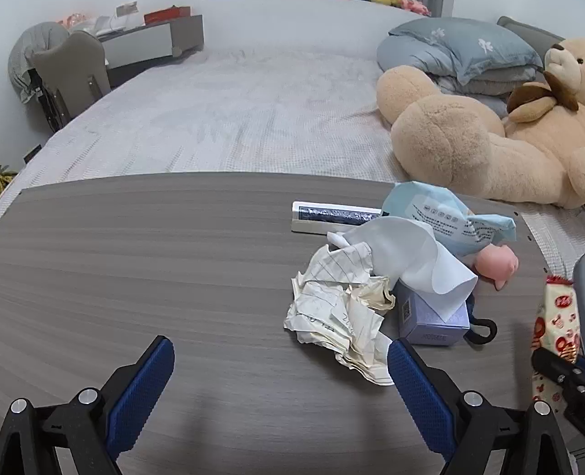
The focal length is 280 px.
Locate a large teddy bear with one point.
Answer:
[509,126]

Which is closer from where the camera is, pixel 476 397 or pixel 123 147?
pixel 476 397

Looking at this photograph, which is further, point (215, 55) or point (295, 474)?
point (215, 55)

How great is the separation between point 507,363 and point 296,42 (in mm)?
1741

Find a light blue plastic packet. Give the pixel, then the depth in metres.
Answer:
(445, 217), 0.157 metres

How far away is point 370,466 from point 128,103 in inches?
42.36

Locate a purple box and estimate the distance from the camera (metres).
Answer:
(431,317), 0.160 metres

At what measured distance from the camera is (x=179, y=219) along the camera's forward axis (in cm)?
25.5

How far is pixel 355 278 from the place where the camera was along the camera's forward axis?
0.178 m

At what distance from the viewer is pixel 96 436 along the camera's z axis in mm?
43

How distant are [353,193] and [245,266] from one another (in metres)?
0.143

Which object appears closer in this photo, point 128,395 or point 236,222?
point 128,395

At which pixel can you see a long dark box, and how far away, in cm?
[331, 217], 24.1 cm

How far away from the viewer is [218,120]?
62.8cm

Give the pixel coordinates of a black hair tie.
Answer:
(481, 329)

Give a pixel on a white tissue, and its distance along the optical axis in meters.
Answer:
(409, 254), 0.156 meters

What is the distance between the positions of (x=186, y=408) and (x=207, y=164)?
1.424 ft

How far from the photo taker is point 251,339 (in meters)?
0.179

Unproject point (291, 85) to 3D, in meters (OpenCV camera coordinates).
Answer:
(0.000, -0.516, 0.848)

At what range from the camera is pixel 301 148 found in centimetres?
54.1

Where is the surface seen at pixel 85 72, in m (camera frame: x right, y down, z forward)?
(-0.950, -0.811, 0.866)

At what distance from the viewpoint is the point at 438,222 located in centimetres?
16.3

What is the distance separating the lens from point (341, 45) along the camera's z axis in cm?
135.1
